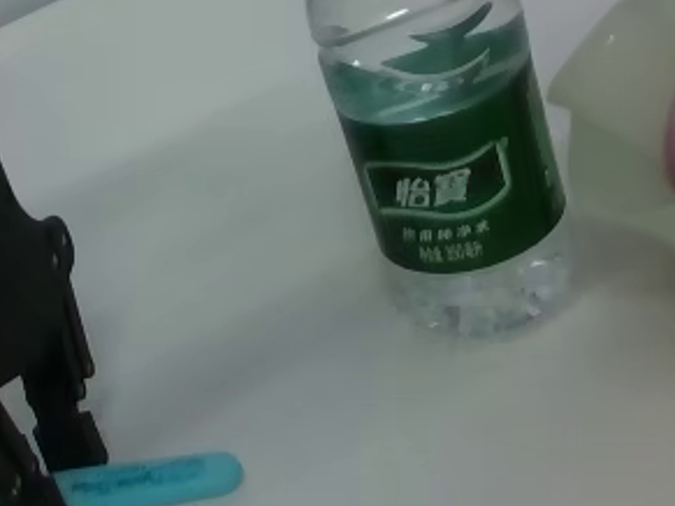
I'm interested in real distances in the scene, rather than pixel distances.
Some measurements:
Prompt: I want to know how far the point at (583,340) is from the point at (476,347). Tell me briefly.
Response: Estimated: 3.2 cm.

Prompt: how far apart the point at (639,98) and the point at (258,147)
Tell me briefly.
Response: Somewhere around 18.6 cm.

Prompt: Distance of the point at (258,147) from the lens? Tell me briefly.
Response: 58.7 cm or so.

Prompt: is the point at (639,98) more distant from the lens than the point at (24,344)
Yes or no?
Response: yes

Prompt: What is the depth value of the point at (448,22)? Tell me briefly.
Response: It's about 37.8 cm away.

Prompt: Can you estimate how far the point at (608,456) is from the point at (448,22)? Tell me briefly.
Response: Just about 12.4 cm.

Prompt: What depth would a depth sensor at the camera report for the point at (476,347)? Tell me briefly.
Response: I'd estimate 43.8 cm.

